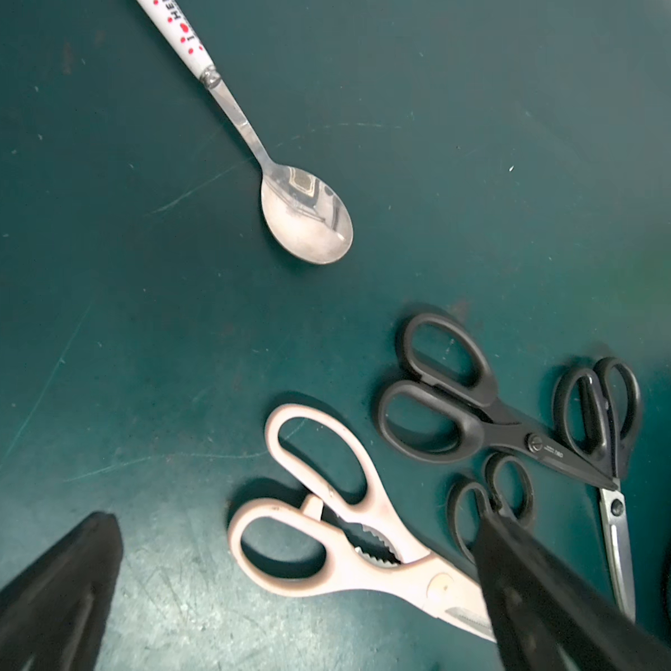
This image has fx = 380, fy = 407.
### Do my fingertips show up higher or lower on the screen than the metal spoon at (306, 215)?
The fingertips are lower in the 2D image.

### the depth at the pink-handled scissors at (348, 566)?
7.0 inches.

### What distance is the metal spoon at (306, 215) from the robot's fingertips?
The metal spoon at (306, 215) is 4.8 inches away.

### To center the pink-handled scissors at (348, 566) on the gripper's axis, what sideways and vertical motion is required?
It's 0.9 inches right and 3.4 inches down in the gripper's frame.

